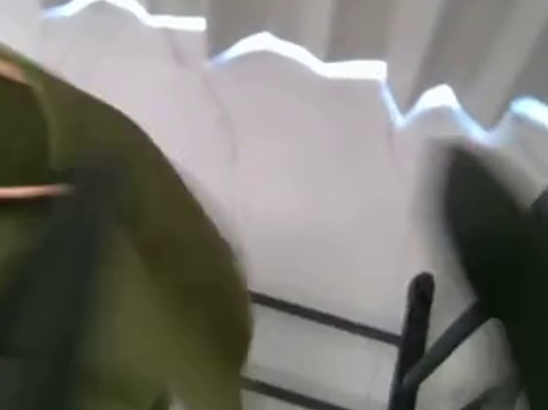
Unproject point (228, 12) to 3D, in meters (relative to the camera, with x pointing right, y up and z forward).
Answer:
(-0.096, 0.405, 1.316)

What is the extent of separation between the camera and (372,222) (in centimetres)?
119.9

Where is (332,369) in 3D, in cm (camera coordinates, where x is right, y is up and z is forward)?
(9.3, -26.5, 105.5)

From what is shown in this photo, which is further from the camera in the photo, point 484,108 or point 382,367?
point 484,108

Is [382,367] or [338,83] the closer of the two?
[382,367]

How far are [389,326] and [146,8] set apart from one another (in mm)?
877

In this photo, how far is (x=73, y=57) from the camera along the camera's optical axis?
4.464 feet

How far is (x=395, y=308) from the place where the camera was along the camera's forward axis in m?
1.112

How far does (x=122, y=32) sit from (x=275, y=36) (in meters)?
0.348

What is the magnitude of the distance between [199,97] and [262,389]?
617 mm

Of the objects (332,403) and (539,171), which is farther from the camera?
(539,171)

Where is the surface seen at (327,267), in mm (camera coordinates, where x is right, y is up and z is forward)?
(91, -109, 1147)

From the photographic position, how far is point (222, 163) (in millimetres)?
1247

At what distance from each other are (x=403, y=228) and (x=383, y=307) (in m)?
0.164

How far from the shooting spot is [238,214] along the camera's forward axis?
1.191 metres

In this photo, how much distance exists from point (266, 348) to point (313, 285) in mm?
141

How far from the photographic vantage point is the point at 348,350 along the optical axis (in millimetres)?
1071

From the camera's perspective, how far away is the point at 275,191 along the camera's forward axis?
1223 mm

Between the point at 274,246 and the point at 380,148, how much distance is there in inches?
12.26

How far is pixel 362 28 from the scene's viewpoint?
4.213ft

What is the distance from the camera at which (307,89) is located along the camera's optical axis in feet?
4.449
